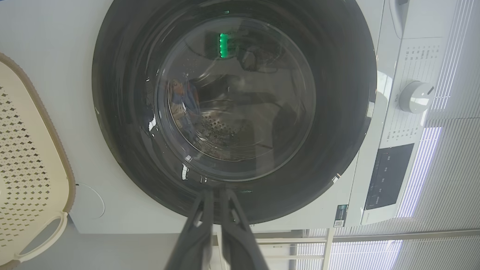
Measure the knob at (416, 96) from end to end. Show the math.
True size ≈ 5.4 cm
Opposite edges: (413, 113), (420, 81)
Size in pixels = √((420 − 413)² + (113 − 81)²) = 33 px
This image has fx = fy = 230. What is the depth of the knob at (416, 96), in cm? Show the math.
Distance = focal length × true size / size in pixels = 230 × 5.4 / 33 = 37.6 cm
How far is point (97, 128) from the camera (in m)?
0.448
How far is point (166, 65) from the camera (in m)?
0.388
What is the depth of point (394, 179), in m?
0.467
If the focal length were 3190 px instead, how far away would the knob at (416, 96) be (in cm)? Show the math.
Distance = focal length × true size / size in pixels = 3190 × 5.4 / 33 = 522.0 cm
